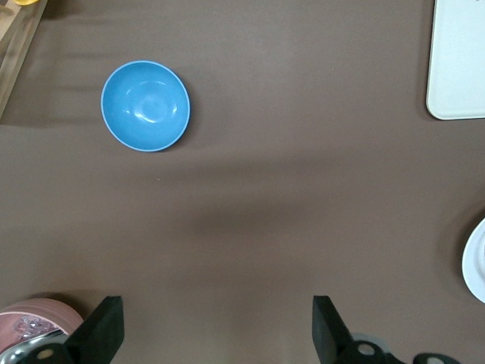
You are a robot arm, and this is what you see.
Is the blue bowl near (145, 105) at a distance of less than 800 mm from the tips of the gripper fingers?
yes
